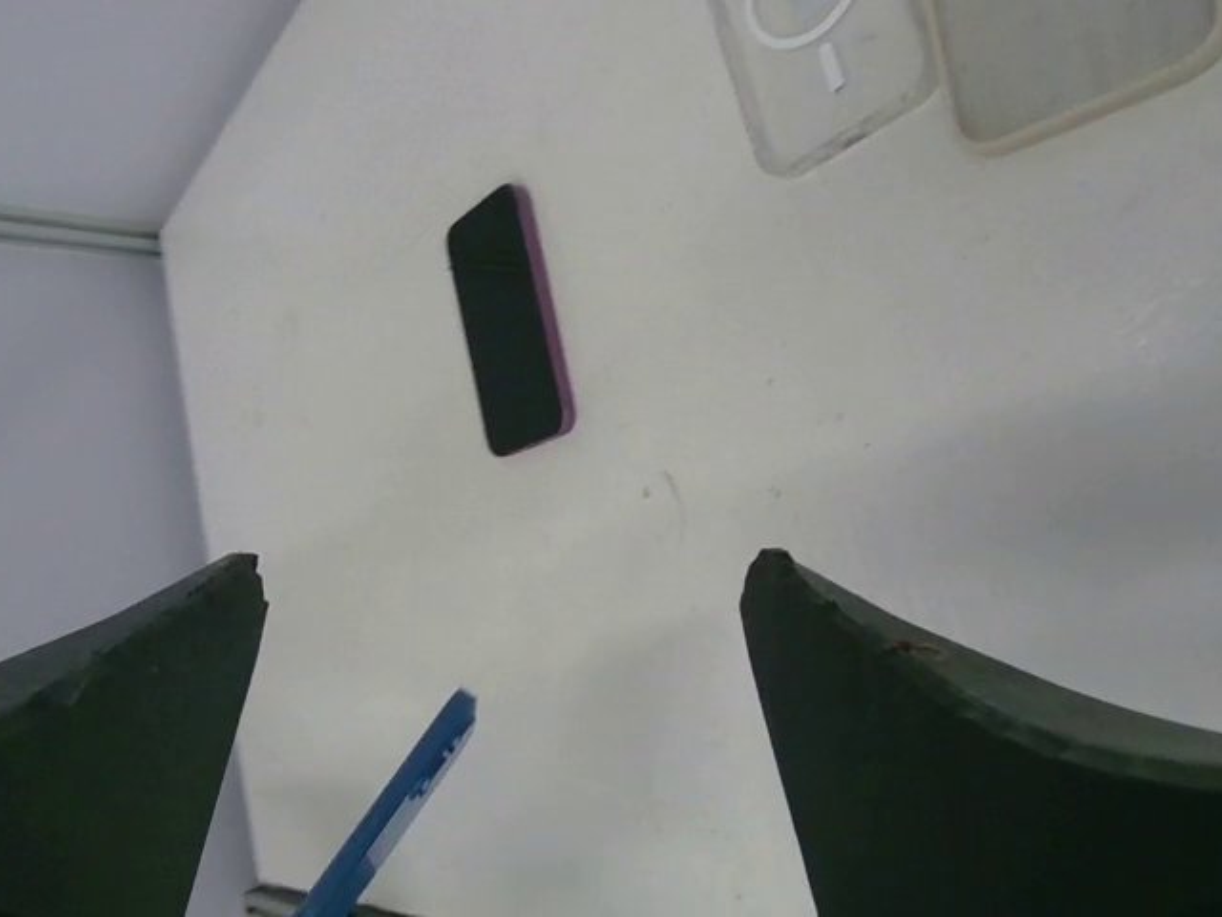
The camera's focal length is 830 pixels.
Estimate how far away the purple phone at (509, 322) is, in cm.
48.3
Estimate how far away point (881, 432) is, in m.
0.317
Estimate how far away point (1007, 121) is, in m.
0.277
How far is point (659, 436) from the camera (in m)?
0.399
